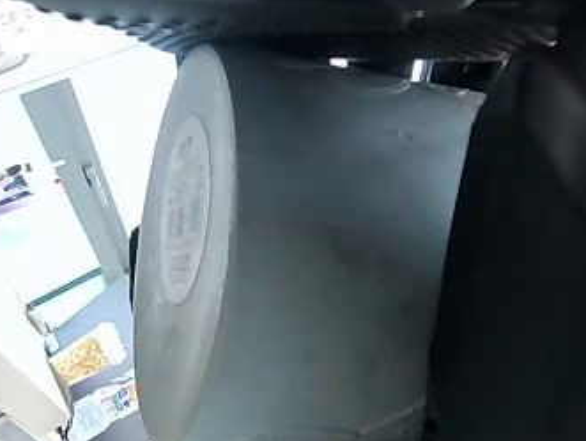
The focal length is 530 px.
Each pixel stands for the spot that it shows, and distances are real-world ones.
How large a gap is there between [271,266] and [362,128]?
2.2cm

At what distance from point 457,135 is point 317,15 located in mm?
28

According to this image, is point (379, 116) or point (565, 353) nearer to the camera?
point (565, 353)

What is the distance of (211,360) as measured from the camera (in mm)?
65

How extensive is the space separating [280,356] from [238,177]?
2.3 centimetres

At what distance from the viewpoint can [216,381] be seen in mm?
66

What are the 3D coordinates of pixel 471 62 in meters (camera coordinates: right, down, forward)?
(0.030, -0.026, 0.085)

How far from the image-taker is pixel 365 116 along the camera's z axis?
0.072 meters

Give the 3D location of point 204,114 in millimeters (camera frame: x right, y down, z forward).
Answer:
(-12, -15, 73)

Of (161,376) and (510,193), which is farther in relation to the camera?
(161,376)

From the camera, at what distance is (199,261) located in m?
0.071

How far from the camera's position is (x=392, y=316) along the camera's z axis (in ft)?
0.226

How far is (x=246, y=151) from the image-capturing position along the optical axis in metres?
0.064

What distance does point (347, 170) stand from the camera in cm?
6.8

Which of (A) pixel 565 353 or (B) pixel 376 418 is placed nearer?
(A) pixel 565 353

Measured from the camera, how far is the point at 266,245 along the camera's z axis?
0.210ft

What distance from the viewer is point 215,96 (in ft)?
0.229

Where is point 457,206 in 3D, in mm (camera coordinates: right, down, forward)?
(20, -2, 65)

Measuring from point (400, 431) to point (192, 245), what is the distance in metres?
0.038
